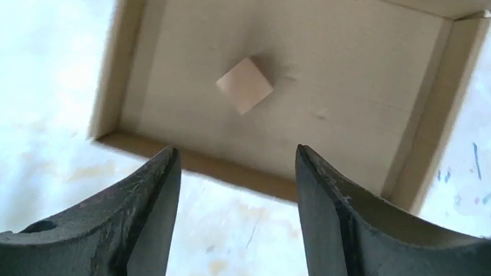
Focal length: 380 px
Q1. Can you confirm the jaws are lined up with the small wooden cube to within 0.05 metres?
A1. yes

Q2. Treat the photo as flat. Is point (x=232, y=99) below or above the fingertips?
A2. above

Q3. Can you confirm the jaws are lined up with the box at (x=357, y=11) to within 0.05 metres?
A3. no

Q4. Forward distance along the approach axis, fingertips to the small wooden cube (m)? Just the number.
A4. 0.069

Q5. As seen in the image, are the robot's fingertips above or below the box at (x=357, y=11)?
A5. below

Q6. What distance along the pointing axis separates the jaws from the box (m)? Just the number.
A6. 0.114

